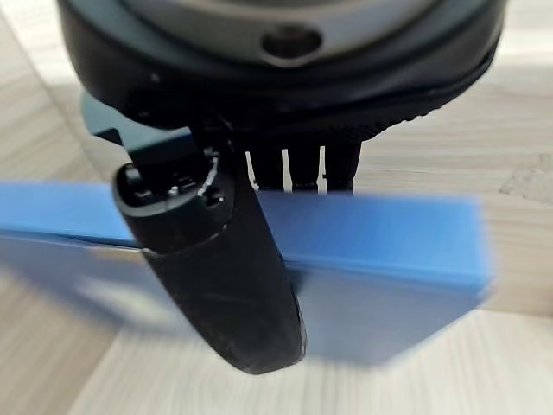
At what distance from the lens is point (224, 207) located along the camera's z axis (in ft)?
0.199

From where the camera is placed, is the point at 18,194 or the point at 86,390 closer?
the point at 18,194

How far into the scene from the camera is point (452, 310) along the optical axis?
0.087m

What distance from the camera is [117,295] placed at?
0.150 meters

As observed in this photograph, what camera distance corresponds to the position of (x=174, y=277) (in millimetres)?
65

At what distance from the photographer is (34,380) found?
238 mm

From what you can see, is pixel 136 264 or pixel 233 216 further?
pixel 136 264

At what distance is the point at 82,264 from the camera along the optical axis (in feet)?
0.377

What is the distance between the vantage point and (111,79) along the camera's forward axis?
0.166 ft

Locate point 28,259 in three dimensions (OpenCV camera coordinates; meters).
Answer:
(-0.115, 0.021, 0.121)

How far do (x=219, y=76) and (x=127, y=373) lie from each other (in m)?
0.344

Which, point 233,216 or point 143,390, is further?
point 143,390

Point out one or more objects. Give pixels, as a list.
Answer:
- blue folder (389,251)

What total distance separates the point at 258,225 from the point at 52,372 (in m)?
0.320

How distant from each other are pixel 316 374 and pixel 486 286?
23.7cm

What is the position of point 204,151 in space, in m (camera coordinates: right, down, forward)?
(-0.016, -0.015, 0.060)

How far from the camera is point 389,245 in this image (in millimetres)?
82
